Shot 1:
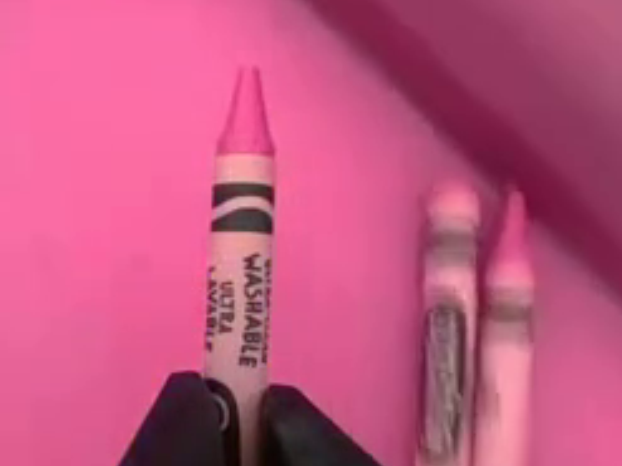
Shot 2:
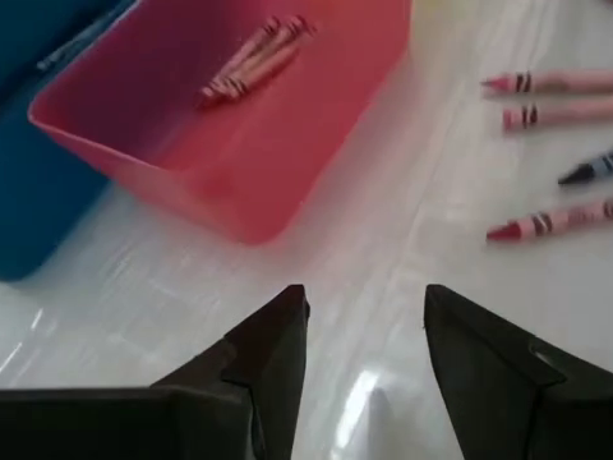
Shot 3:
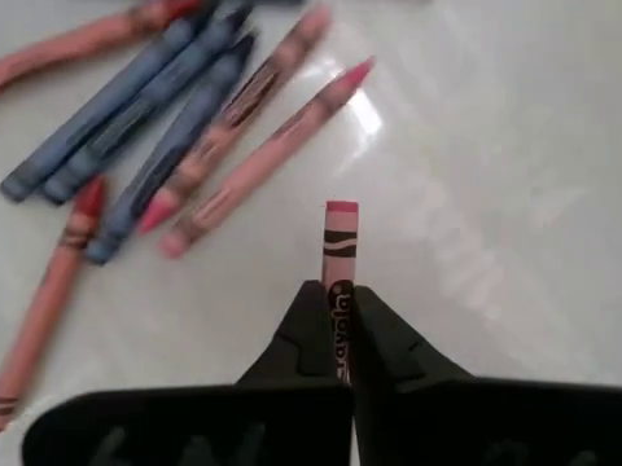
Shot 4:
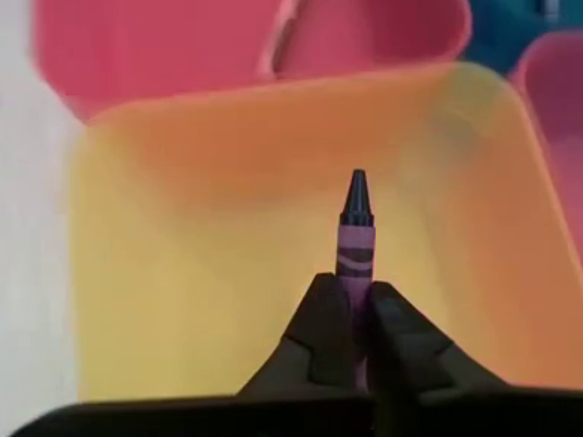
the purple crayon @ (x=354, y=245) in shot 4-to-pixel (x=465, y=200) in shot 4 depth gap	10.1 centimetres
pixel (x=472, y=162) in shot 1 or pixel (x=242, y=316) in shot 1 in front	Pixel (x=242, y=316) in shot 1
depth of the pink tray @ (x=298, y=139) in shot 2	20.4 centimetres
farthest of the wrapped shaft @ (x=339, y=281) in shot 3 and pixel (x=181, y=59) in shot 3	Pixel (x=181, y=59) in shot 3
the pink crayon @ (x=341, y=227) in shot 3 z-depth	10.6 centimetres
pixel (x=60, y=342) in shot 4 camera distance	18.1 centimetres
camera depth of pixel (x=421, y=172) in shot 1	15.1 centimetres
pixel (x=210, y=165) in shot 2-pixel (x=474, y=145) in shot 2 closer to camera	Pixel (x=210, y=165) in shot 2
